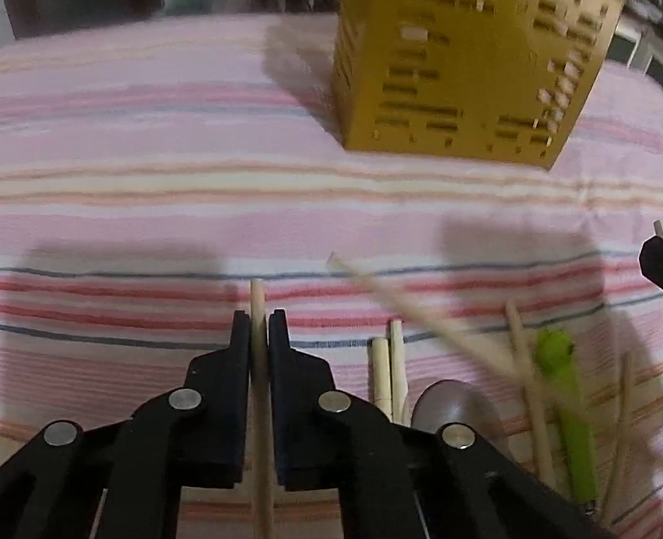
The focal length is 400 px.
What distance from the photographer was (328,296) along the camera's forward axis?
162 millimetres

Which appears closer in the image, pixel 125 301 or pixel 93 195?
pixel 125 301

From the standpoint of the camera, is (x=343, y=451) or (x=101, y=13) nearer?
(x=343, y=451)

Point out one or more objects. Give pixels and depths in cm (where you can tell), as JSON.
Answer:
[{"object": "wooden chopstick", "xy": [259, 493]}, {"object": "metal spoon", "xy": [448, 402], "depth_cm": 13.5}, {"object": "green frog-headed utensil", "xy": [565, 402], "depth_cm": 14.3}, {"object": "pink striped cloth", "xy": [64, 202], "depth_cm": 16.3}, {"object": "yellow slotted utensil holder", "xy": [464, 63], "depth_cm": 17.5}]

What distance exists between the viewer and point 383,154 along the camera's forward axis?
220mm

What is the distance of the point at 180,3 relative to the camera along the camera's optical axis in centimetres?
114.7

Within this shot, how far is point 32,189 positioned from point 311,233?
14.9cm

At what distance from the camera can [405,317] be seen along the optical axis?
161mm

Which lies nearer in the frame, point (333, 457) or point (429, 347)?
point (333, 457)

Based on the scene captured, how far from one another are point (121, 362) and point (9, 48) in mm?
340

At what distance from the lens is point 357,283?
167 mm

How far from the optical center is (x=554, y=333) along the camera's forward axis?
15.7 cm

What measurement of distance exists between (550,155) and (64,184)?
294mm

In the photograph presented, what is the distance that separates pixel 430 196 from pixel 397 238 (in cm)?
3.8

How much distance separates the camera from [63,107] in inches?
7.87

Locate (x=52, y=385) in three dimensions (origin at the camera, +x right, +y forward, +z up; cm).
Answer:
(-10.2, 12.0, -4.8)

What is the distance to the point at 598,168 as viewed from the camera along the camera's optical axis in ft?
0.811

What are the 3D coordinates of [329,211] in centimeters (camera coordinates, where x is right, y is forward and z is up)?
(-0.1, 18.6, 2.7)
